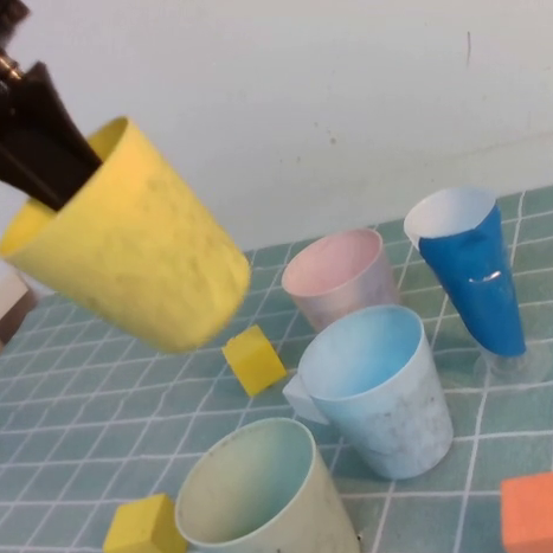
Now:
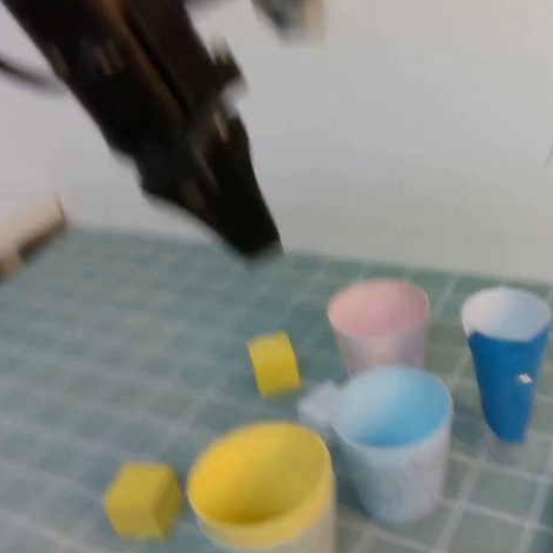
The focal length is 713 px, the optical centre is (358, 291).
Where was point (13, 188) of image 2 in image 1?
out of view
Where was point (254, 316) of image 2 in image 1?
[228, 323]
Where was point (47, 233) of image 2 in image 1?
[17, 314]
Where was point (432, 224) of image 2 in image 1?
[380, 172]
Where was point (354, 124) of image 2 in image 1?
[267, 96]
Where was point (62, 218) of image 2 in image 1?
[27, 290]
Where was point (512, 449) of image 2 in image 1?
[516, 363]
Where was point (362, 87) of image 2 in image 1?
[260, 52]
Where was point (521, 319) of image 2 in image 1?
[472, 215]
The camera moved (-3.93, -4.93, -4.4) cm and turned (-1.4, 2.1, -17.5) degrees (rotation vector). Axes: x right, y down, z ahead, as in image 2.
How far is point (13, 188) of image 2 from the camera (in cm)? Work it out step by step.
Match in image 1: out of view, so can't triangulate
Depth ~ 89.9 cm
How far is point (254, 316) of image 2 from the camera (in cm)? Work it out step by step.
Match in image 1: (228, 323)
Lens distortion: small
Without the rotation = (228, 323) rotated by (1.4, -2.1, 17.5) degrees = (200, 261)
Disparity in y = 261 - 316 = -55 px
Pixels from centre = 261 - 291 = -30 px
Depth = (focal length * move down - pixels from centre * move ahead) / disparity = (713 * (-4.93) - (-30) * (-4.4)) / (-55) = (-3515.09 - 132) / (-55) = -3647.09 / (-55) = 66.3 cm
